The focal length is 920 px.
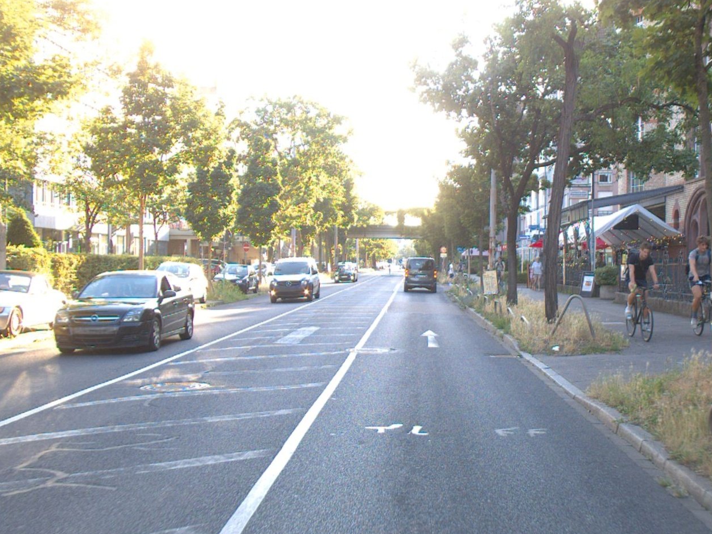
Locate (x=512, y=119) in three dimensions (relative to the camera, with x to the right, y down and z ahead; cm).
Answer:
(455, -411, 2651)

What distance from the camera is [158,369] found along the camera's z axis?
45.4ft

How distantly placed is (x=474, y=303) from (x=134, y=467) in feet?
89.8

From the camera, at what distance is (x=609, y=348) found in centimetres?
1623

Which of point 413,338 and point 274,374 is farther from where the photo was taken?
point 413,338

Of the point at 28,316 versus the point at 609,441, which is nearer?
the point at 609,441

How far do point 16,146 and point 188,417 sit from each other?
30858mm

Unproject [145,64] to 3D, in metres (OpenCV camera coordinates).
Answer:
(-6.91, -6.38, 31.03)

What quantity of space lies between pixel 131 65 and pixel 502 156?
15.0 metres

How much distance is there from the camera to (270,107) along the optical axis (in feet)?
235

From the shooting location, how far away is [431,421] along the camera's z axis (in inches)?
356

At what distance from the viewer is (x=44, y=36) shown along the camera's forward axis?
18010 mm

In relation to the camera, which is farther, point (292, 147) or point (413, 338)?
point (292, 147)

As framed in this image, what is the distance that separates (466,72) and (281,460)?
66.7 ft

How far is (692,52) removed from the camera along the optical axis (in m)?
11.7

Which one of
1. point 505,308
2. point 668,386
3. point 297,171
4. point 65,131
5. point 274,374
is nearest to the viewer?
point 668,386

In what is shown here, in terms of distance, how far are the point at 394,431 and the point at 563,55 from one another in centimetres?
1462

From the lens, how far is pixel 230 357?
15343 millimetres

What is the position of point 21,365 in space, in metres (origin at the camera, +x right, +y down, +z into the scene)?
(-5.29, 1.49, 15.12)

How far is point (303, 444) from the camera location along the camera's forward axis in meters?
7.84

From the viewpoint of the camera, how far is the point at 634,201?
43.8 m

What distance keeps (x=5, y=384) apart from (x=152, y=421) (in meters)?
4.20

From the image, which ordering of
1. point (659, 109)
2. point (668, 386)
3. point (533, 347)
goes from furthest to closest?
point (659, 109)
point (533, 347)
point (668, 386)
